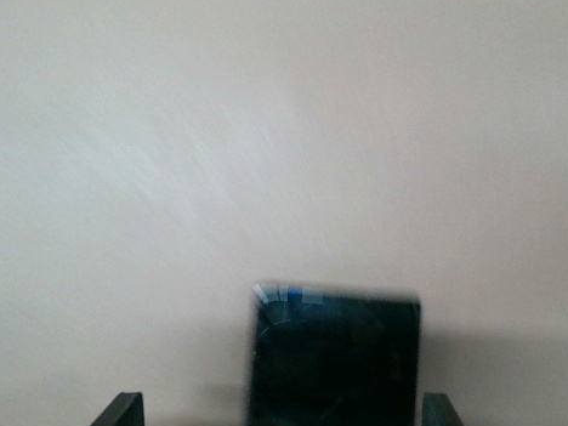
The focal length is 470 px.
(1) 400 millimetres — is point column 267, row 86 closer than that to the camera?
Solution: Yes.
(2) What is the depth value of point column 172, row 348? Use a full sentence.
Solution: Point column 172, row 348 appears at a camera distance of 203 millimetres.
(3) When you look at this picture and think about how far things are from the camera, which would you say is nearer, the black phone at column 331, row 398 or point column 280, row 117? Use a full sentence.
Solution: Depth-wise, of the black phone at column 331, row 398 and point column 280, row 117, the nearer is the black phone at column 331, row 398.
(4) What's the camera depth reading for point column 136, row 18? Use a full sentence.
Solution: The distance from the camera to point column 136, row 18 is 217 millimetres.
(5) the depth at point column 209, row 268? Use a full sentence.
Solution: From the look of it, point column 209, row 268 is 205 millimetres from the camera.
